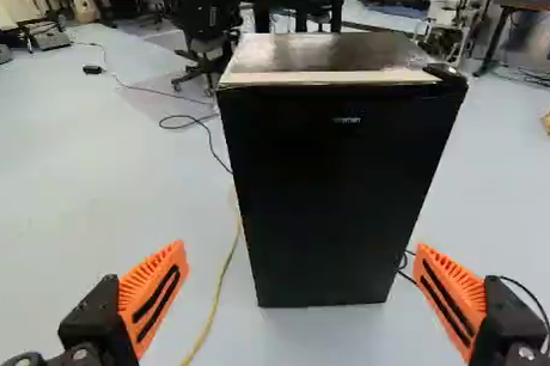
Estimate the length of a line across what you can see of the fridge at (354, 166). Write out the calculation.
Physical size ≈ 45.6 cm
Endpoints: (232, 172), (439, 163)
Apparent size = sqrt((439 - 232)^2 + (172 - 163)^2) = 207 px
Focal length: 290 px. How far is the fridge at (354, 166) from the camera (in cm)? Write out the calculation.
Depth = focal length * physical size / apparent size = 290 * 45.6 / 207 = 63.9 cm
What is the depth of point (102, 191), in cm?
150.2
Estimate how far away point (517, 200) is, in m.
1.463
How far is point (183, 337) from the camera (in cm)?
93.1
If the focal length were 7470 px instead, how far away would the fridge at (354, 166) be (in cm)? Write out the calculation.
Depth = focal length * physical size / apparent size = 7470 * 45.6 / 207 = 1645.6 cm
